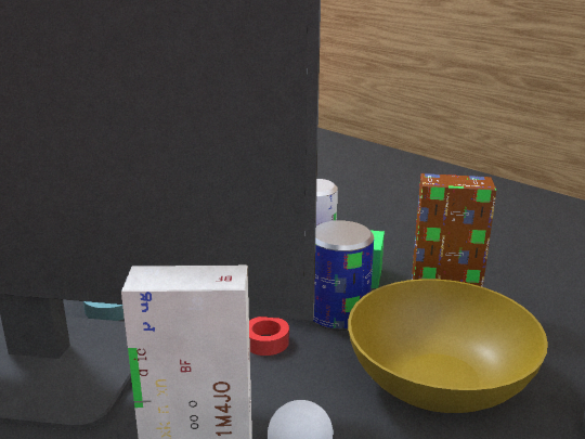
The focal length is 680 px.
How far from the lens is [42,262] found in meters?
0.662

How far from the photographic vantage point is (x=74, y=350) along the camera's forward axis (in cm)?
73.4

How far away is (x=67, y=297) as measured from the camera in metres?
0.675

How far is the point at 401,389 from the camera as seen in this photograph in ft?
1.994

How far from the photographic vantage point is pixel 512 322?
71.4 cm

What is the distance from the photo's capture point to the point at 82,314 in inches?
32.15

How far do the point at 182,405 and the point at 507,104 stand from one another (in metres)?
0.899

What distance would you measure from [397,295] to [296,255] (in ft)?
0.623

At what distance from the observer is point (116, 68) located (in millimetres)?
571

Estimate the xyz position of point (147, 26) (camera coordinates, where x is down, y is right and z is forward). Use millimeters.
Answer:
(-154, -114, 552)

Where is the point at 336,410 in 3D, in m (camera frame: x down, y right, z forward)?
(0.186, 0.043, 0.657)

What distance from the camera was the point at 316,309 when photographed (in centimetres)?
78.1

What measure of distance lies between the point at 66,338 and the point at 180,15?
37.5 cm

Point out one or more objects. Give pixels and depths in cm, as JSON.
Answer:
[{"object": "monitor", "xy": [89, 162], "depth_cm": 61.0}, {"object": "can", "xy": [341, 271], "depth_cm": 74.7}, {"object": "ball", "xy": [300, 434], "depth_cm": 56.0}]
